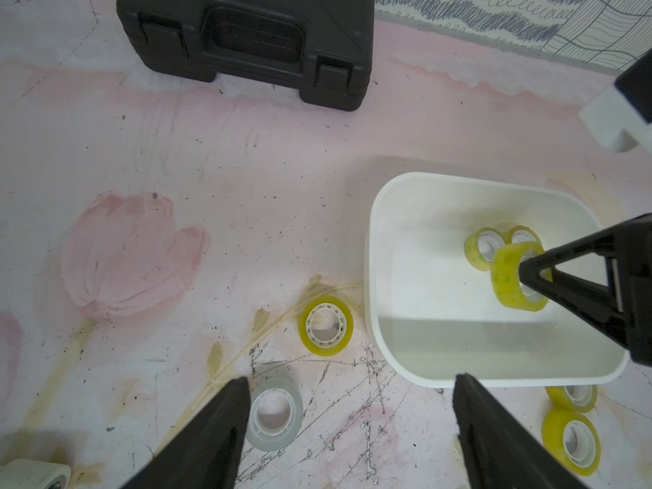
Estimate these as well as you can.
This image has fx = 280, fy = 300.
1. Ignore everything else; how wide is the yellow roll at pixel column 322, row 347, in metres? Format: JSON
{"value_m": 0.047}
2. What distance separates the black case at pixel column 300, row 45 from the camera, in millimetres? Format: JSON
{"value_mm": 278}
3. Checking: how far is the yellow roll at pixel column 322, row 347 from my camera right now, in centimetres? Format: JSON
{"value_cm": 23.6}
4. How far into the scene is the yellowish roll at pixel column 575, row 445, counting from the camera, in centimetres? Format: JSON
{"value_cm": 27.0}
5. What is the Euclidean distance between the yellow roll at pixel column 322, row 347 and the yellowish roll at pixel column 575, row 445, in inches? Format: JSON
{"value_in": 10.6}
